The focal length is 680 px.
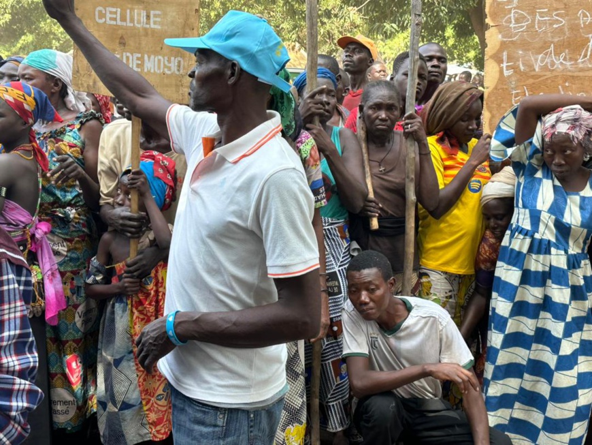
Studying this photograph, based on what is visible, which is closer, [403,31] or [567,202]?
[567,202]

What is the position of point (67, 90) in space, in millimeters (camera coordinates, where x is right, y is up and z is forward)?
(-1496, 865, 4457)

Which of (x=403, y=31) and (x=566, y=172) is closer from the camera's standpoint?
(x=566, y=172)

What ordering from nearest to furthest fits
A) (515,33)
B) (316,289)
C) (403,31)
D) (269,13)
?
(316,289) → (515,33) → (403,31) → (269,13)

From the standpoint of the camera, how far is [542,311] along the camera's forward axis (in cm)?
392

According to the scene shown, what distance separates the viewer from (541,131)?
12.5ft

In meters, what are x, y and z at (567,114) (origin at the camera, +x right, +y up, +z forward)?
(1.48, 0.59, 3.71)

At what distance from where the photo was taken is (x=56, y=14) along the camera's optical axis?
241cm

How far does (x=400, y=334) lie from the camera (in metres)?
3.62

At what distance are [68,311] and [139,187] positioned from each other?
3.52 ft

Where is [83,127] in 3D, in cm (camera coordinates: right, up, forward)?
(-132, 59, 421)

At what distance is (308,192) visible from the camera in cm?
188

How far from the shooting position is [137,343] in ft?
6.66

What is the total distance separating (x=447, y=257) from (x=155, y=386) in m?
1.88

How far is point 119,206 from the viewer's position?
3779mm

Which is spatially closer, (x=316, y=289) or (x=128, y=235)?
(x=316, y=289)

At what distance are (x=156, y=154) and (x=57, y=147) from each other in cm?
72

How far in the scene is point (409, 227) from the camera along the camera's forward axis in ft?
13.0

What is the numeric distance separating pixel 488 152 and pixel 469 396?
1.52m

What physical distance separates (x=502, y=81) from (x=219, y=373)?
10.2 ft

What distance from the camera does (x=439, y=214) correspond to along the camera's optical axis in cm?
415

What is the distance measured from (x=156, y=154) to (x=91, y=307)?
3.55ft

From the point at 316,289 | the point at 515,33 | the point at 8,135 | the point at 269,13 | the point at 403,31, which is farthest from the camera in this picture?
the point at 269,13
